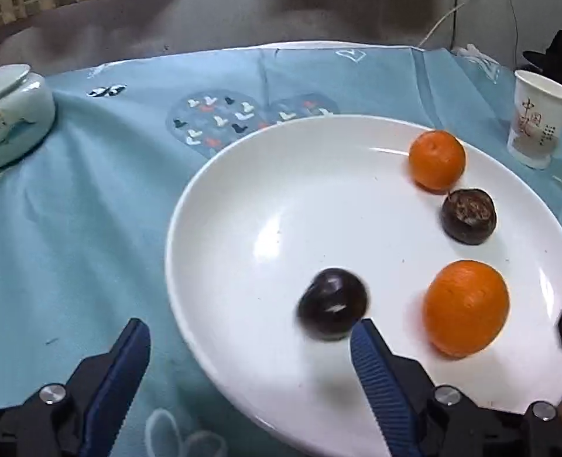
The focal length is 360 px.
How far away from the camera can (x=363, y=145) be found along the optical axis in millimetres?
276

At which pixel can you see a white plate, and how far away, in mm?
(277,210), 240 mm

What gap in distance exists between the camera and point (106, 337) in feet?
0.570

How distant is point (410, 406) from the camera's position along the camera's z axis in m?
0.074

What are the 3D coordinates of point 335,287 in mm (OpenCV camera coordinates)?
(26, 28, 167)

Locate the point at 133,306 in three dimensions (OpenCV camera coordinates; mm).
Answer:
(-83, 44, 188)

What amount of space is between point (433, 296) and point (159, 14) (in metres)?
0.953

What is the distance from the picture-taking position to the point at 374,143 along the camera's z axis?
27.6 cm

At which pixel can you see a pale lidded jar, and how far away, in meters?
(2, 122), 0.264 meters

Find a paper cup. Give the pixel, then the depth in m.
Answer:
(541, 119), 0.261 m

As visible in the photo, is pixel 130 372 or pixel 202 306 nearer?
pixel 130 372

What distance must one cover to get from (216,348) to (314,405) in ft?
0.166

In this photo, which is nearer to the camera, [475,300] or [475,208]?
[475,300]

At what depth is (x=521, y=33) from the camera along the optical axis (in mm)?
896

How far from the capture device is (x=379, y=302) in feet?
0.630

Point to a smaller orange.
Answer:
[437,161]

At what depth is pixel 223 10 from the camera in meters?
0.818

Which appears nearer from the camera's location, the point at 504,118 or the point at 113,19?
the point at 504,118

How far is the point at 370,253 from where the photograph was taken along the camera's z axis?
0.218 meters

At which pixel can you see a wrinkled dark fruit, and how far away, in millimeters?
(468,215), 212 millimeters

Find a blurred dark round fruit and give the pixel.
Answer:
(333, 304)

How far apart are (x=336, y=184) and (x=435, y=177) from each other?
7.4cm

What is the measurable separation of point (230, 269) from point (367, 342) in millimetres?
108
